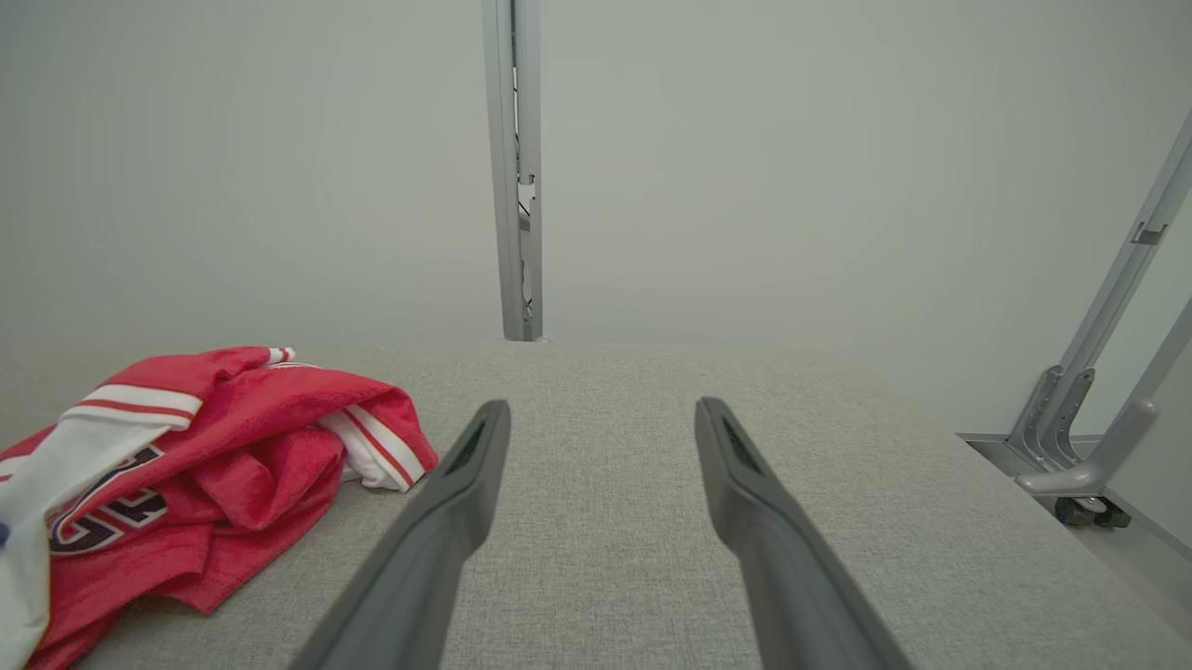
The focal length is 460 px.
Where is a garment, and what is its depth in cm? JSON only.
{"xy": [250, 436], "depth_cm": 21.4}
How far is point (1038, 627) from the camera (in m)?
0.21
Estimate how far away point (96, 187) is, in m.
0.65
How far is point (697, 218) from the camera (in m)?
0.71
